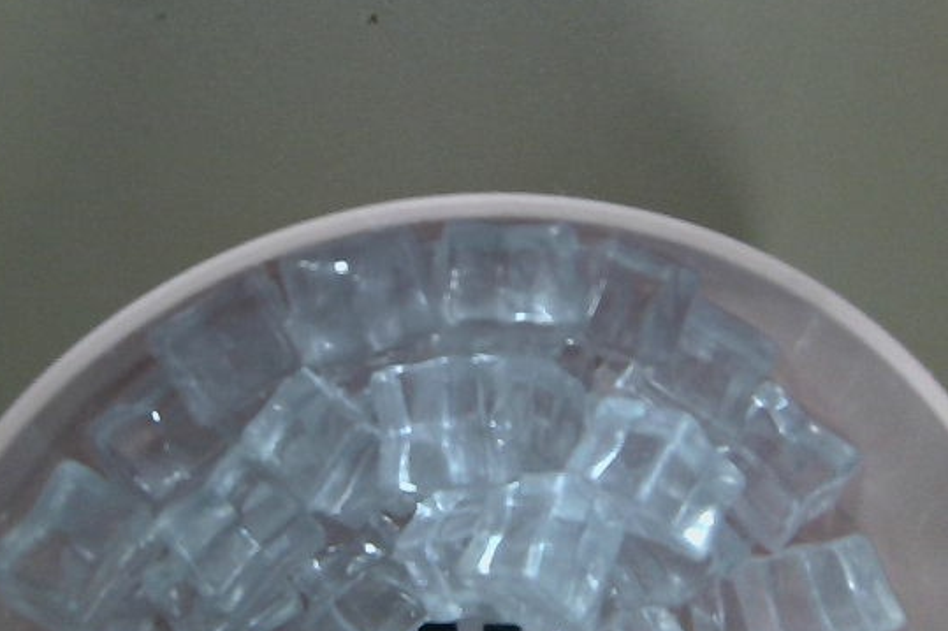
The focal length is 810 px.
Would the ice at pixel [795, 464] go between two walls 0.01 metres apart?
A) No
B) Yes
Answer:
A) No
